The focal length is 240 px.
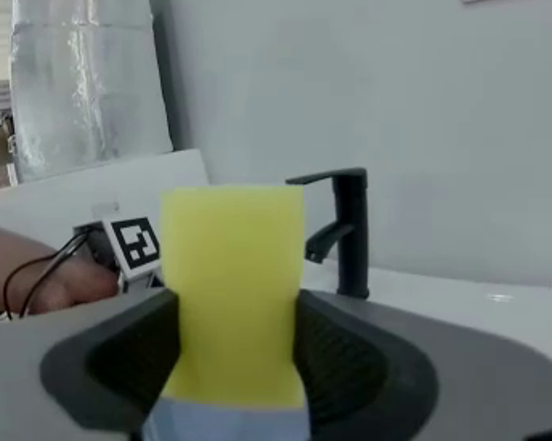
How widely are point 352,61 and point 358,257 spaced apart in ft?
0.932

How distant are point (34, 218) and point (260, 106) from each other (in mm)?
493

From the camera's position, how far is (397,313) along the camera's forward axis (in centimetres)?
8.5

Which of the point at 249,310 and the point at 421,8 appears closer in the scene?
the point at 249,310

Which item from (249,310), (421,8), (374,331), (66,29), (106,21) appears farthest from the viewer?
(106,21)

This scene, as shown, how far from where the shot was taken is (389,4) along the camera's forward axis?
251 mm

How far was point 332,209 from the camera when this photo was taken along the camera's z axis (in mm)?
428

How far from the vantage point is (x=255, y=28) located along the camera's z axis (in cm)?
38.5

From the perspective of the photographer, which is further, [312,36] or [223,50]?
[223,50]

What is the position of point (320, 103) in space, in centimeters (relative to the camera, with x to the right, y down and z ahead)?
(7.9, -19.1, 37.4)

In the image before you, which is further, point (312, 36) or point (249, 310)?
point (312, 36)

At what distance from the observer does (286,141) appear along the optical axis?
1.439 feet

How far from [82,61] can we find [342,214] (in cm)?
60.9

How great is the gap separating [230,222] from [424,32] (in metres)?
0.360

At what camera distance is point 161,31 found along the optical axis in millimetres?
554

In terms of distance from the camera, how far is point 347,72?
330 mm

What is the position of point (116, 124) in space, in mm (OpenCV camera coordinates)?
(-364, -212, 448)

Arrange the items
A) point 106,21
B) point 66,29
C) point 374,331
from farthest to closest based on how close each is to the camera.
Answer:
1. point 106,21
2. point 66,29
3. point 374,331

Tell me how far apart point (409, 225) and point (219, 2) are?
0.602 m

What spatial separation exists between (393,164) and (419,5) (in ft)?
0.747

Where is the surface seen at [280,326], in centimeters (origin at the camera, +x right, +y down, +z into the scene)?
(0.3, 4.9, 11.2)

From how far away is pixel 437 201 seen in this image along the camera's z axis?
320 millimetres

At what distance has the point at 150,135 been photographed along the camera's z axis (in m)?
0.513
